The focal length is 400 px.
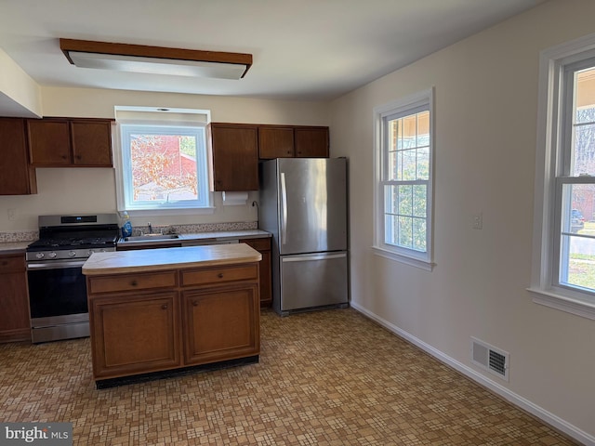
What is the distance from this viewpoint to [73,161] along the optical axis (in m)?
3.99

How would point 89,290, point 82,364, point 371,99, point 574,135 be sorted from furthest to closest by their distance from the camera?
1. point 371,99
2. point 82,364
3. point 89,290
4. point 574,135

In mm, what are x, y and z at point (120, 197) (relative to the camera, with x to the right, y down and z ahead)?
(-1929, -278, 4359)

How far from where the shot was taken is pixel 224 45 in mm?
2879

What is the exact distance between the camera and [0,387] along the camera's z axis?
286 cm

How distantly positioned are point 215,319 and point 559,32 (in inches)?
110

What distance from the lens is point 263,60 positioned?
3.21 meters

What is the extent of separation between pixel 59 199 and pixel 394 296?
3551mm

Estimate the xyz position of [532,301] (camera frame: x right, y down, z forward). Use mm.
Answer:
(1402, 469, 2391)

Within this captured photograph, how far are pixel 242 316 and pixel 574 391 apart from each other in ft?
6.96

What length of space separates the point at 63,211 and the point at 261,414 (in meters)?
3.11

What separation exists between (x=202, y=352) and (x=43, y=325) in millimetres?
1769

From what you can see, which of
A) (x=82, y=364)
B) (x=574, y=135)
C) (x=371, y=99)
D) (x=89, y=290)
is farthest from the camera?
(x=371, y=99)

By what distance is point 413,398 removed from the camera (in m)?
2.62

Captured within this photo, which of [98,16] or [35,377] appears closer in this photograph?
[98,16]

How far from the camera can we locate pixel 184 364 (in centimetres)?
291

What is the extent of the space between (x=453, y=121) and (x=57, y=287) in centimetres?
368

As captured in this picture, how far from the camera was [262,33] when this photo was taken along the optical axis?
264 centimetres

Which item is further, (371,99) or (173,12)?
(371,99)

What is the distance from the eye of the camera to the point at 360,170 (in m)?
4.23

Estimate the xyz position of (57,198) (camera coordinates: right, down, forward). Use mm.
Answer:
(-2510, -257, 4180)

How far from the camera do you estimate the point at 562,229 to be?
2260 mm

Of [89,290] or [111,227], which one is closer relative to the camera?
[89,290]
